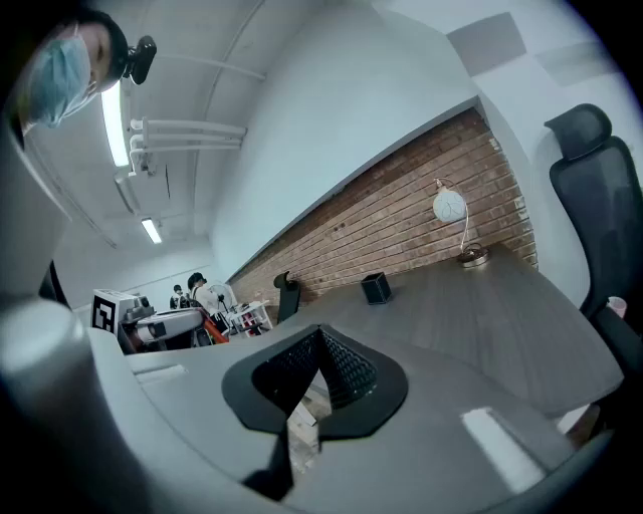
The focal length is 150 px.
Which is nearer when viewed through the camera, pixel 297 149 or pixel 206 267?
pixel 297 149

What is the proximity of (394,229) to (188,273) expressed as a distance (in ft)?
15.869

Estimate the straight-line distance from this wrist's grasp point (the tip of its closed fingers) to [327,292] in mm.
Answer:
1158

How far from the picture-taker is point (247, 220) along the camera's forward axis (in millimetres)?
1848

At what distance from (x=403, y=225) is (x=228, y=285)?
15.288 feet

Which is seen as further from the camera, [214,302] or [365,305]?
[214,302]

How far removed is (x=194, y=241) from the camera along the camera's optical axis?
368.2 centimetres

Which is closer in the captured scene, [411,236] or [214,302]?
[411,236]

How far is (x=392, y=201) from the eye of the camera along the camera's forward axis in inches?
32.53

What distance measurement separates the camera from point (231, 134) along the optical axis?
4.543 ft

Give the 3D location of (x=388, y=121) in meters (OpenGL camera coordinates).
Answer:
(0.334, 0.662, -0.591)

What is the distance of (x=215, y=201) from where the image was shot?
2.845m

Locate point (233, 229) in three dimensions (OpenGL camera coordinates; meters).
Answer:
(-1.480, 0.387, -2.315)

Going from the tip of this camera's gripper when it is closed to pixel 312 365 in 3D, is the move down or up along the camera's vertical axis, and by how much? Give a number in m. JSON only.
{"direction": "down", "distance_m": 0.024}

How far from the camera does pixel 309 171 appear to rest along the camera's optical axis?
1.003 meters

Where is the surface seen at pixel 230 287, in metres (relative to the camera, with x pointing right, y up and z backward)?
(-2.724, -1.046, -4.061)

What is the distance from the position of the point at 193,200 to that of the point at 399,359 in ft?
12.960

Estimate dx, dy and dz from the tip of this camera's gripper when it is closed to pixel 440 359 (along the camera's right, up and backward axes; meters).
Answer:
(0.253, -0.171, -0.122)

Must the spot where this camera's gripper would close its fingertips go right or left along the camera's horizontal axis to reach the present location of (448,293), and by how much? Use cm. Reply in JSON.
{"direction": "right", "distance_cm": 44.4}

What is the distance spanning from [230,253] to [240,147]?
76.57 inches

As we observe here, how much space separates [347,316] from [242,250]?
2092 mm

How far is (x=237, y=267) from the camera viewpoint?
2.601m

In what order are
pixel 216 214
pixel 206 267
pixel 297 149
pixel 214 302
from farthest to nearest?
pixel 206 267 > pixel 216 214 > pixel 214 302 > pixel 297 149

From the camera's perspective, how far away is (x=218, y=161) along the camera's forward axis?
1.960 metres

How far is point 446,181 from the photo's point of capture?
1.986 ft

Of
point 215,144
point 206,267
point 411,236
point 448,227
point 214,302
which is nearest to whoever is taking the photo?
point 448,227

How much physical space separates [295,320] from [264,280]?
1.577 metres
